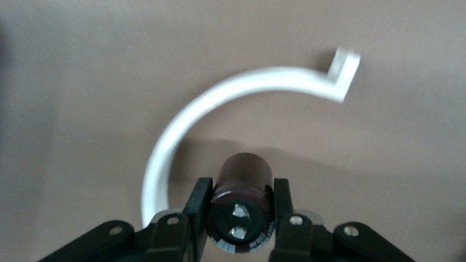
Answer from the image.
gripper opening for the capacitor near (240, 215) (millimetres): 26
